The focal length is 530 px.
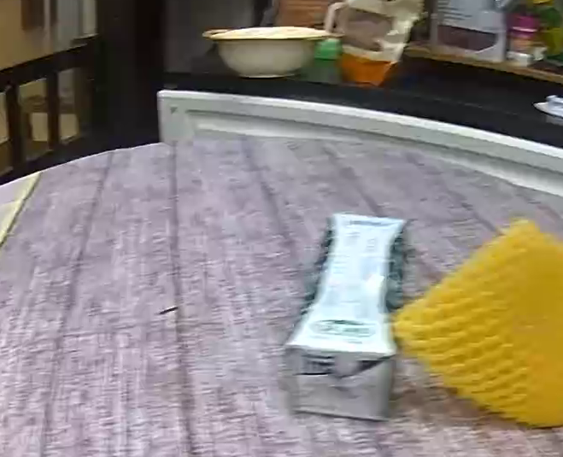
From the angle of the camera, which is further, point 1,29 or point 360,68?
point 1,29

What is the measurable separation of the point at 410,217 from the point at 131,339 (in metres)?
0.244

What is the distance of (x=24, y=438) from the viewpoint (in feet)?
0.737

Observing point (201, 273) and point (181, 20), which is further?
point (181, 20)

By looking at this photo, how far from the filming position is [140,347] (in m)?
0.286

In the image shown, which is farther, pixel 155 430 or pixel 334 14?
pixel 334 14

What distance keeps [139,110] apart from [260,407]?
1.278 meters

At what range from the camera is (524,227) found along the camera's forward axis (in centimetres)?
19.3

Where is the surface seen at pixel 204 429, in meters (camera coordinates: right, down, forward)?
(-0.038, 0.090, 0.229)

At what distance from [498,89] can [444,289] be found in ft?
2.201

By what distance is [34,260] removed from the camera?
0.382 meters

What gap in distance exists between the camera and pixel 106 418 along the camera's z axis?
0.775 feet

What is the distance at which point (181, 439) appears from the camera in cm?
22.4

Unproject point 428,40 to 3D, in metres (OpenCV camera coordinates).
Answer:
(0.242, -0.341, 0.866)

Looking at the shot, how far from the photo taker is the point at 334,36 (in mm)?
794

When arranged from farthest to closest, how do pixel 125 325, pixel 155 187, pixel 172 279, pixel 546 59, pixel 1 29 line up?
1. pixel 1 29
2. pixel 546 59
3. pixel 155 187
4. pixel 172 279
5. pixel 125 325

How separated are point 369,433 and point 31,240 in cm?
33.2

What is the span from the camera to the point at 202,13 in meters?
1.296

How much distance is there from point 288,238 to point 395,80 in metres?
0.468

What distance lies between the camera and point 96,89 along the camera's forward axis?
4.692 ft

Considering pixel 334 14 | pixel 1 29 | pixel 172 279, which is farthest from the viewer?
pixel 1 29

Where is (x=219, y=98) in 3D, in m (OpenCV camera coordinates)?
(-0.105, -0.211, 0.832)

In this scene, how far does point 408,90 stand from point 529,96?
205 mm
